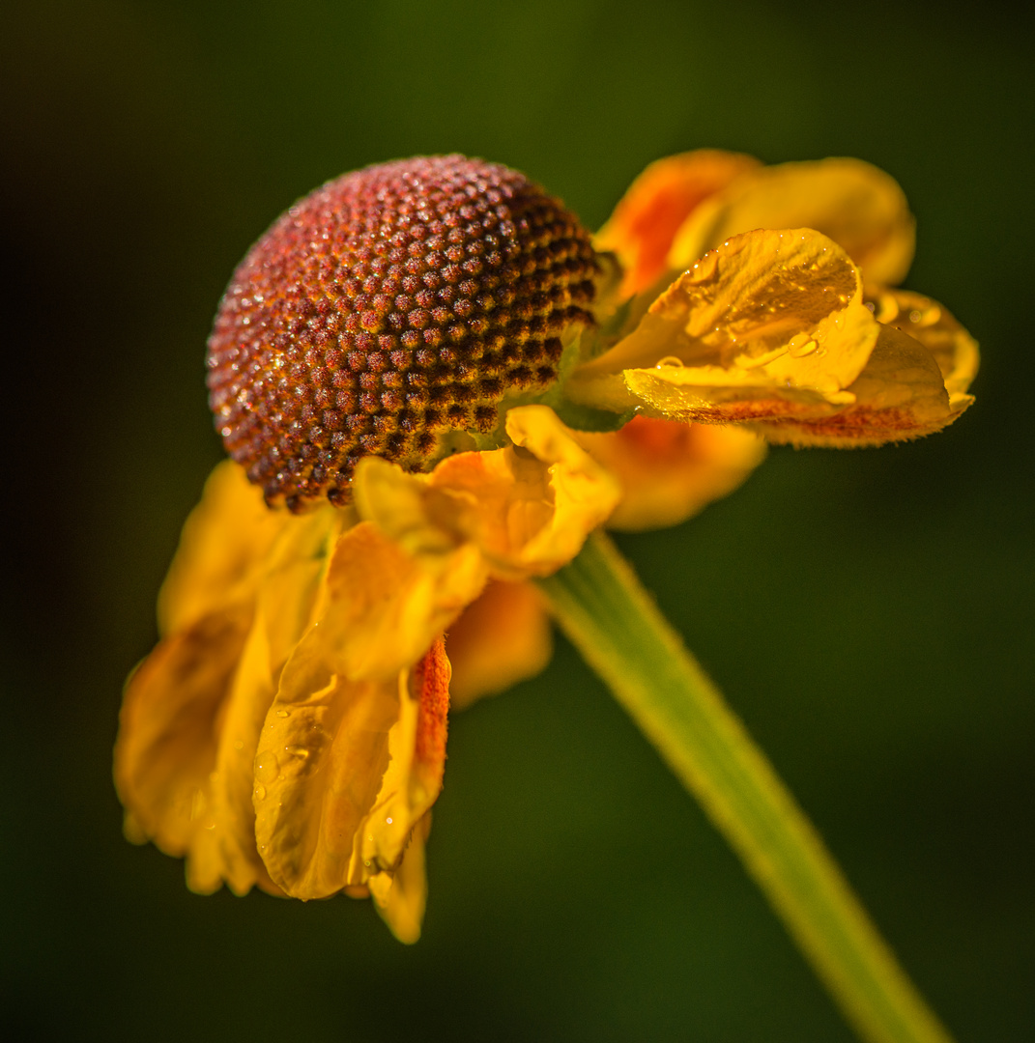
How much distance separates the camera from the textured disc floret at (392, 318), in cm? 7.8 cm.
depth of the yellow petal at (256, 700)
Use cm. 8.2 cm.
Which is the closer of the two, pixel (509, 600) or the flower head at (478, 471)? The flower head at (478, 471).
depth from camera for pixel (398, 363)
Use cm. 7.8 cm.
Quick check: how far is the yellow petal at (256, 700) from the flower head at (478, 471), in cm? 1.7 cm.
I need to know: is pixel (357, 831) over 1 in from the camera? Yes.
